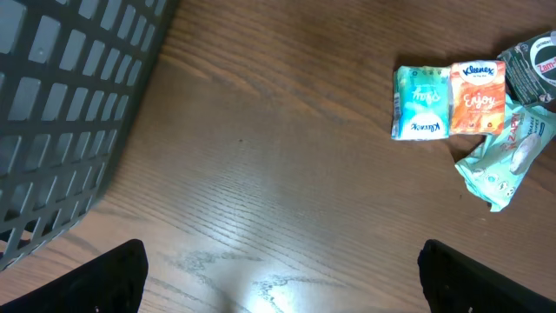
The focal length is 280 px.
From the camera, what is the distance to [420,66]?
0.311m

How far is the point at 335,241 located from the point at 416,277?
0.106 m

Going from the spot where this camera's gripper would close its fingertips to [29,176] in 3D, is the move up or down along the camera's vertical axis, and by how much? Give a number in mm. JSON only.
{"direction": "up", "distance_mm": 21}

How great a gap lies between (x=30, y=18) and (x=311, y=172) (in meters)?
0.261

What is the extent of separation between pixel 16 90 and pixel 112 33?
85 millimetres

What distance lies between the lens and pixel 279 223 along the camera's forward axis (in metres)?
0.333

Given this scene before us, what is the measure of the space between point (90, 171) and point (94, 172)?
1.1 centimetres

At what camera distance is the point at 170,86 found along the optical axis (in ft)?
1.060

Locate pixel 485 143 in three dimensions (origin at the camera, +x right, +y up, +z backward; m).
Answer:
(0.223, 0.015, -0.305)

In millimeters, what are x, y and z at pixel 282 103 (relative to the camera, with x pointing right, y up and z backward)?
(2, 61, -320)

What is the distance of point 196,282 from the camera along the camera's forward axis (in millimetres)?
343

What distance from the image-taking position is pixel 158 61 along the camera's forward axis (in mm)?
321

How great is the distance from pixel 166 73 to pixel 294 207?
0.213 metres

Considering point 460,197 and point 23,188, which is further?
point 460,197

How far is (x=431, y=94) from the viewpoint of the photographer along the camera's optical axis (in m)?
0.281

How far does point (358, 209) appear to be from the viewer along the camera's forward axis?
0.328m

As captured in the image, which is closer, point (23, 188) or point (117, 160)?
point (23, 188)

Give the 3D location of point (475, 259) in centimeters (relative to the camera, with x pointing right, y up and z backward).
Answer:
(22.9, -12.0, -32.8)

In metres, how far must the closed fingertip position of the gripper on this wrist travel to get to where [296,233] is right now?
0.246

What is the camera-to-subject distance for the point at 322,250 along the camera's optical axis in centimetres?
33.4

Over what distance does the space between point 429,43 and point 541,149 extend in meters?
0.158

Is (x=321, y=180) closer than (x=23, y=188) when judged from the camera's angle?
No

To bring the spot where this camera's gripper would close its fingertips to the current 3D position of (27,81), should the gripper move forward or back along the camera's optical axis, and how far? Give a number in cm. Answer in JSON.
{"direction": "forward", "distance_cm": 6.0}

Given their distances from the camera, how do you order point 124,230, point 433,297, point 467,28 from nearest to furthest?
point 433,297 < point 467,28 < point 124,230

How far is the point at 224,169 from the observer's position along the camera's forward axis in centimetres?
33.0

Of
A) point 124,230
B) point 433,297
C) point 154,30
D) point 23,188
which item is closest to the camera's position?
point 433,297

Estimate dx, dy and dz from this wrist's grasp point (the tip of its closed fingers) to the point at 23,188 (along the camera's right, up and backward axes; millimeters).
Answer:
(-171, 13, -91)
